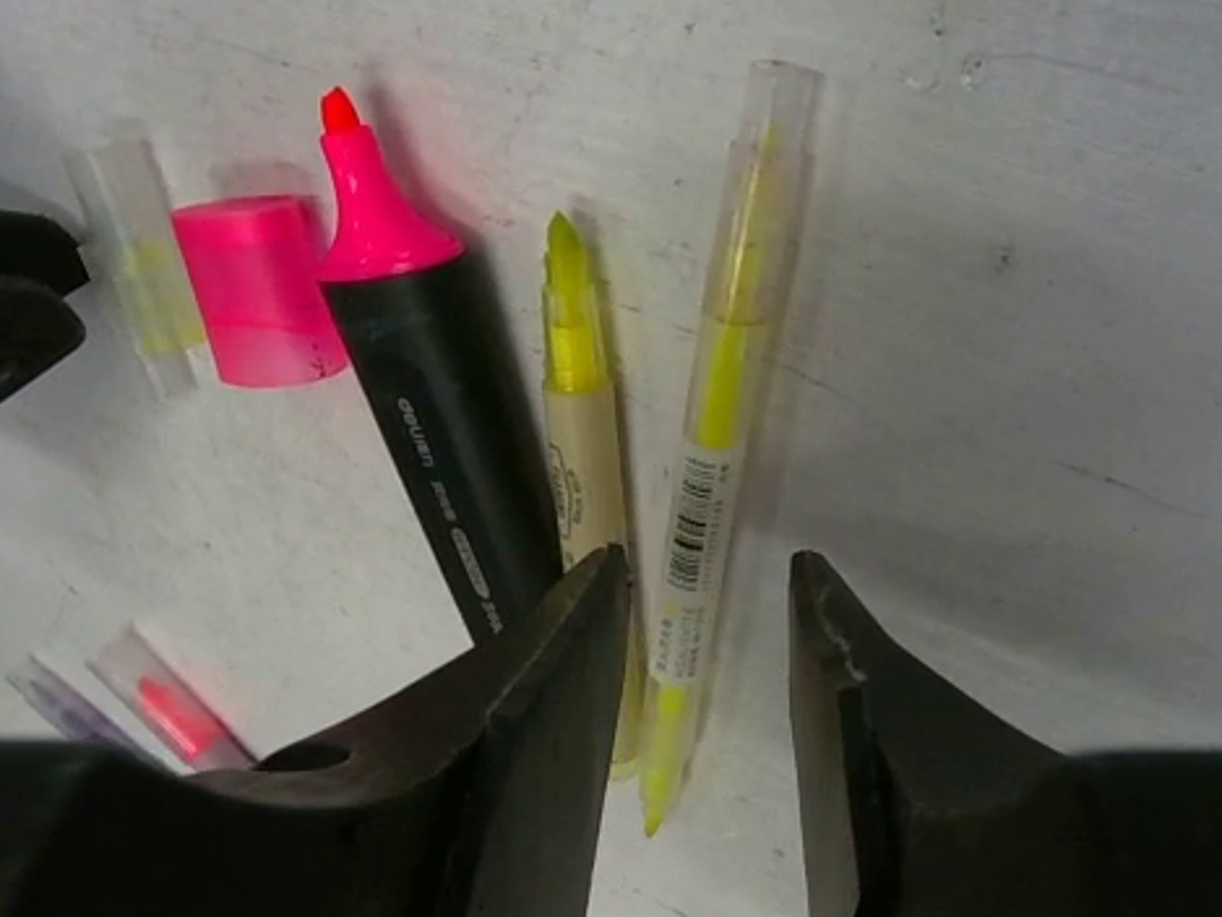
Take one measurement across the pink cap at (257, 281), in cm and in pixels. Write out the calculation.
Real size ≈ 3.1 cm
Opposite edges: (238, 198), (282, 383)
Size in pixels = √((282 − 238)² + (383 − 198)²) = 190 px
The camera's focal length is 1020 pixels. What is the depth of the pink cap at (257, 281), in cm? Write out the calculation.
Distance = focal length × real size ÷ size in pixels = 1020 × 3.1 ÷ 190 = 16.6 cm
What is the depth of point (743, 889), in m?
0.206
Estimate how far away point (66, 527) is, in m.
0.265
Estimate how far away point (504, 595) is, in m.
0.177
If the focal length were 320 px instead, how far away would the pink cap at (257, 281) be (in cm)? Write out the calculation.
Distance = focal length × real size ÷ size in pixels = 320 × 3.1 ÷ 190 = 5.2 cm
